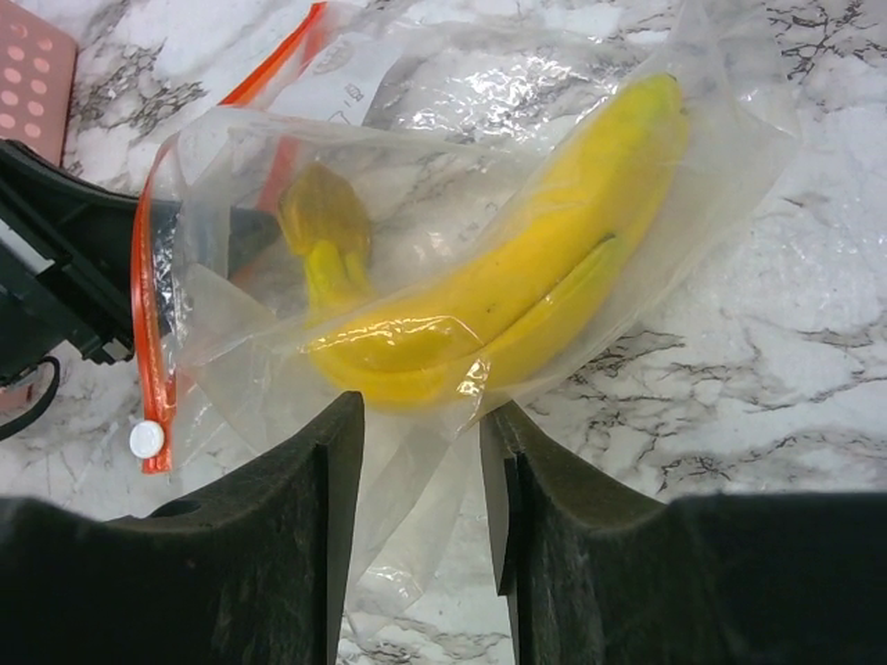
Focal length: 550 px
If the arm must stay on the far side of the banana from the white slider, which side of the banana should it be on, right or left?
right
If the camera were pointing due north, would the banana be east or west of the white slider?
east
